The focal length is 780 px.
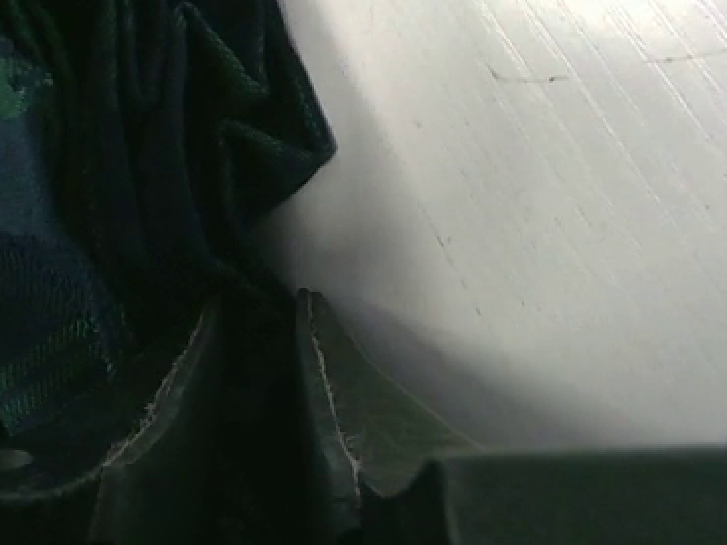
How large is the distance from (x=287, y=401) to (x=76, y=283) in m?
0.042

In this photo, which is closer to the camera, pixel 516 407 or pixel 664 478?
pixel 664 478

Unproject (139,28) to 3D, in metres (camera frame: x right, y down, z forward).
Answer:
(-0.040, -0.043, 0.133)

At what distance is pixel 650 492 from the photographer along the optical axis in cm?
3.5

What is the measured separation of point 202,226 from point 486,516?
11.2cm

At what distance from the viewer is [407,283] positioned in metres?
0.128

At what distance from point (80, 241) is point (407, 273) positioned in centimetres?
5.4

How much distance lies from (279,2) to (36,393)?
0.263ft

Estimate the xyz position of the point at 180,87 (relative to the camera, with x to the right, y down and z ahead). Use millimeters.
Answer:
(-32, -32, 133)

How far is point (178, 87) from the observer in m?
0.133

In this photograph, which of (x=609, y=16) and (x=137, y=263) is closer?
(x=609, y=16)

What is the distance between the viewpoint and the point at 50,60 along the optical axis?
0.130 metres

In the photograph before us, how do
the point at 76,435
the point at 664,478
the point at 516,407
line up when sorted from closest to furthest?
the point at 664,478 < the point at 76,435 < the point at 516,407

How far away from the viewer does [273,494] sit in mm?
131

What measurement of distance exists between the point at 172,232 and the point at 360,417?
6.0 cm

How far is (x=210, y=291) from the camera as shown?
14.1cm

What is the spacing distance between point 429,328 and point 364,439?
0.140 feet

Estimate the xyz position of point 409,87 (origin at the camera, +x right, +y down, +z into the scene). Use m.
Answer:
(0.007, -0.028, 0.118)

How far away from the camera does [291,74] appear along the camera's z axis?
136 millimetres

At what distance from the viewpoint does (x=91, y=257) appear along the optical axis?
0.127 m

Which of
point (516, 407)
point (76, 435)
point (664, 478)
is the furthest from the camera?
point (516, 407)

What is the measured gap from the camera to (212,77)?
134 mm

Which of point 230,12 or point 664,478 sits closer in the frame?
point 664,478
